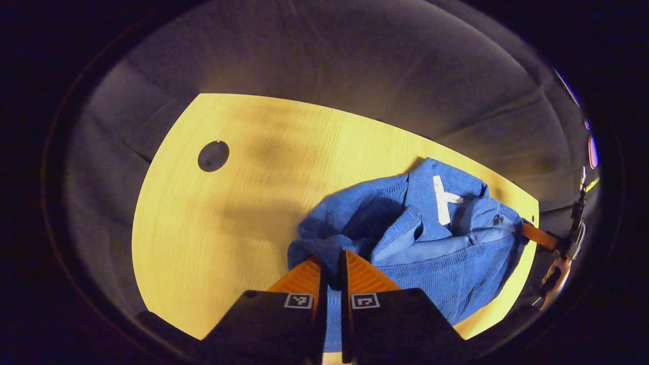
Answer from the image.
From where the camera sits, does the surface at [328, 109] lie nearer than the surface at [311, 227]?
No.
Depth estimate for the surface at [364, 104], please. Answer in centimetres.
24.4
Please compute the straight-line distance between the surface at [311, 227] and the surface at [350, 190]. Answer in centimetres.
7.5
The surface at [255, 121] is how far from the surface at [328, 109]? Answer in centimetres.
12.4
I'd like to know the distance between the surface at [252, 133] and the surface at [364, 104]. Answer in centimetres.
18.3
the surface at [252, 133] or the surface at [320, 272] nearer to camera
surface at [320, 272]
